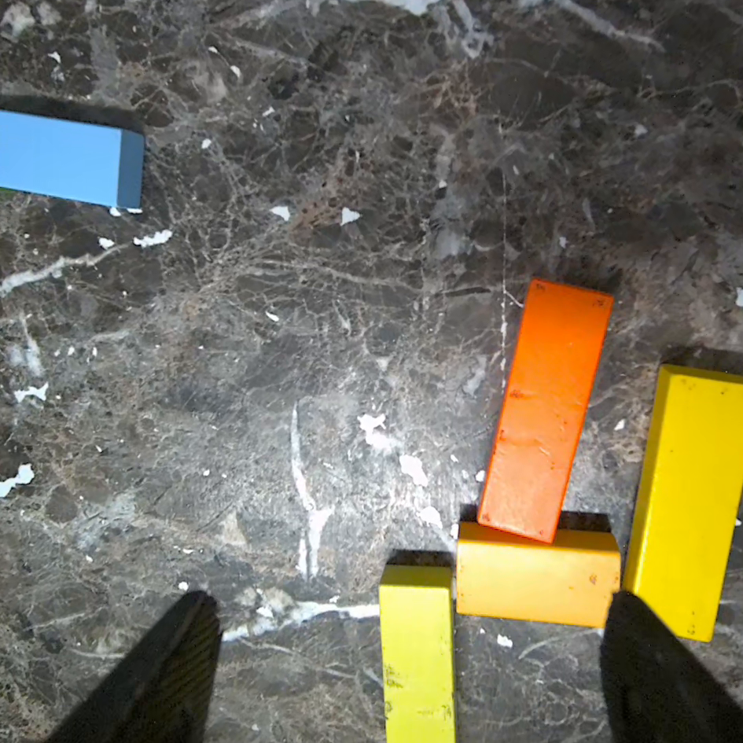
Operator: Need depth of the long bright yellow bar at column 708, row 404 from the camera. Report lengths in cm. Number only.
Robot: 18
Operator: Quick check: width of the orange bar at column 566, row 315 in cm? Number only.
Robot: 3
Operator: How long would the orange bar at column 566, row 315 be if I held it up to a ruler in cm? Number only.
Robot: 9
Operator: What's the camera depth reading for the orange bar at column 566, row 315 in cm? Number only.
Robot: 19
